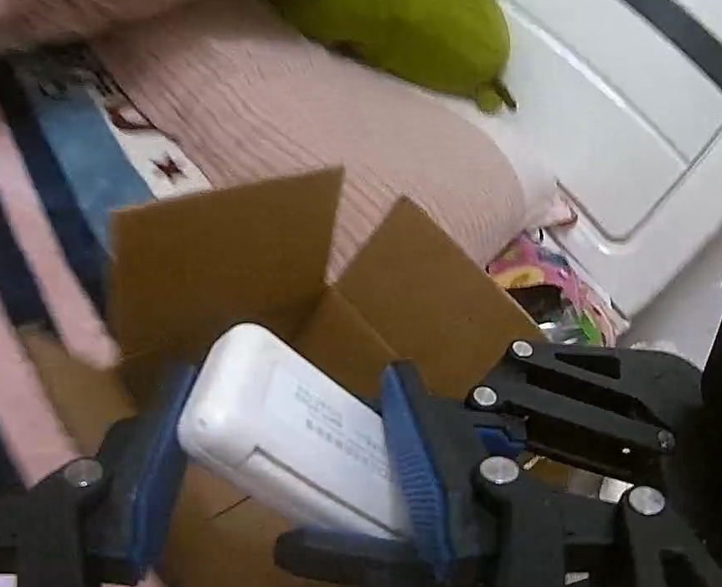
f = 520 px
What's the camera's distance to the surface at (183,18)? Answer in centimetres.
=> 48.3 cm.
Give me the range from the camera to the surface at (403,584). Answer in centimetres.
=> 9.3 cm.
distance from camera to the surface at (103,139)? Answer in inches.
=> 16.5 in.
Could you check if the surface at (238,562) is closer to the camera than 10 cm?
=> No.
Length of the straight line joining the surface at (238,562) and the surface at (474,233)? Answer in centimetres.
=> 34.6 cm.
